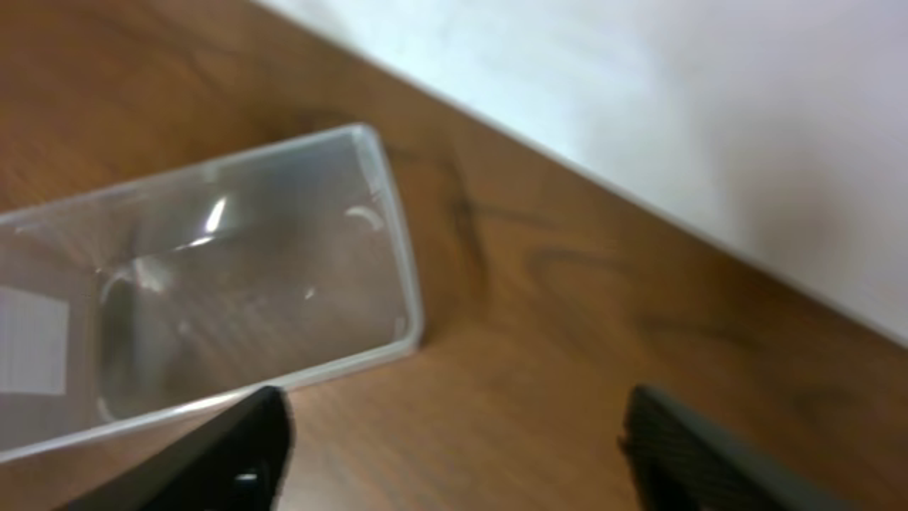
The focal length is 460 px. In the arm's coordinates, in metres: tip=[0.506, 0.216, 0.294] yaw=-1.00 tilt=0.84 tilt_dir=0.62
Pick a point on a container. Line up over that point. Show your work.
Container: at (209, 281)
Going straight down, the gripper lands at: (470, 446)
Offset right in the image ≈ -0.247 m
Offset up in the image ≈ 0.142 m
Image right, in the arm's axes = (cos(yaw), sin(yaw)) = (cos(-1.00), sin(-1.00)) = (0.540, -0.841)
Image up, in the arm's axes = (-sin(yaw), cos(yaw)) = (0.841, 0.540)
Move = offset right × image right + offset up × image up = -0.247 × (0.540, -0.841) + 0.142 × (0.841, 0.540) = (-0.014, 0.284) m
Target = tip + move = (0.506, 0.216) + (-0.014, 0.284) = (0.492, 0.500) m
Length of the move = √((-0.014)² + 0.284²) = 0.284 m
Already lined up (within 0.02 m)? 0.284 ≥ 0.02, so no
